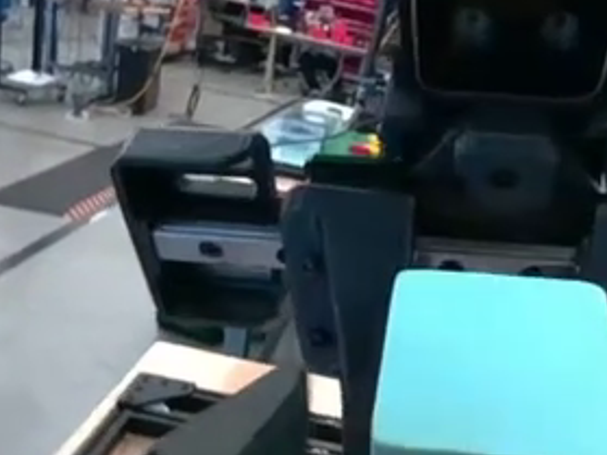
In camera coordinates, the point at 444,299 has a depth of 0.10m.
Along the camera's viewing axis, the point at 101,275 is 3.23m out.
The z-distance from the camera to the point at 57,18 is 5.60m.
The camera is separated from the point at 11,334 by 2.63m.
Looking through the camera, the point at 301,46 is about 5.62m away.
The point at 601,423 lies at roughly 0.09m from the camera.
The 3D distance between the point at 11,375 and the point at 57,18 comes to 3.90m.
